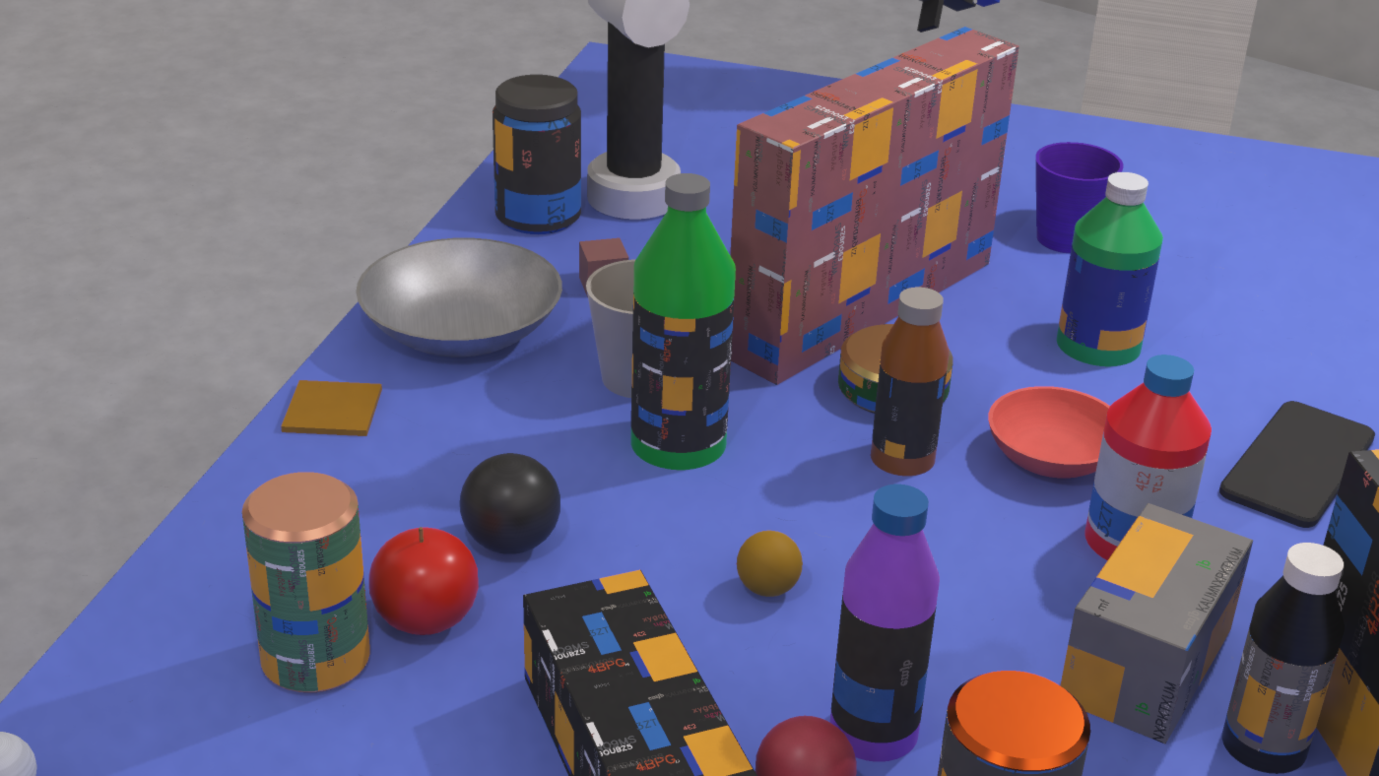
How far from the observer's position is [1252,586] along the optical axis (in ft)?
4.02

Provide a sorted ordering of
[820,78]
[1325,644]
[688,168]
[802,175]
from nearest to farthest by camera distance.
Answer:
[1325,644]
[802,175]
[688,168]
[820,78]

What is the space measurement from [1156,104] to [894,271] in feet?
4.24

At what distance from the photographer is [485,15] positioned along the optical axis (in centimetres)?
412.9

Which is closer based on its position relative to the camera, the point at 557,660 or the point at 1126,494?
the point at 557,660

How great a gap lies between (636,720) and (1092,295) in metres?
0.59

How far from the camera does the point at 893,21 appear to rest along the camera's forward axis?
4.18 meters

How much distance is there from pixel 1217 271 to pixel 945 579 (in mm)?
516

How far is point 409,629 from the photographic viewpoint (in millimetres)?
1136

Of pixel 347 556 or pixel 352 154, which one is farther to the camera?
pixel 352 154

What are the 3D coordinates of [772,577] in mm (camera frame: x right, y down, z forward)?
(53, 121, 1176)

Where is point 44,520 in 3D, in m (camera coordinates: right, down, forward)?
(-0.889, 0.183, 2.546)

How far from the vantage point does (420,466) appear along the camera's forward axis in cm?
131.0

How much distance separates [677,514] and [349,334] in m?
0.34

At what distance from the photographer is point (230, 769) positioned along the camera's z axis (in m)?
1.06

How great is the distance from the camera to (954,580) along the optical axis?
122.1cm

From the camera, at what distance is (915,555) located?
1011mm
